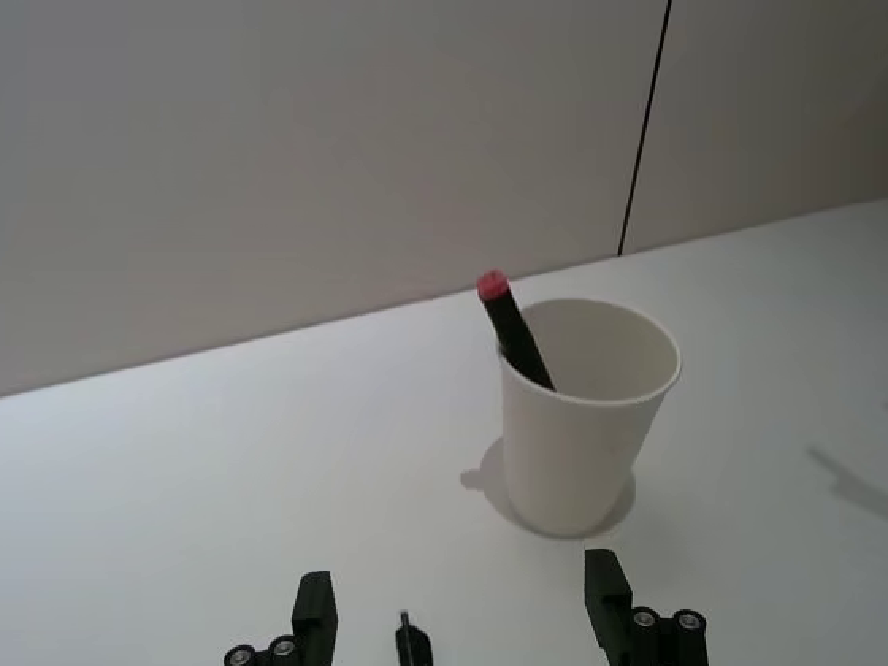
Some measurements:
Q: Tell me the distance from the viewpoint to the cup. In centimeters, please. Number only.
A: 32.2
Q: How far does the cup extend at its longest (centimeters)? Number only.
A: 13.8
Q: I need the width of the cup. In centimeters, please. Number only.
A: 8.4
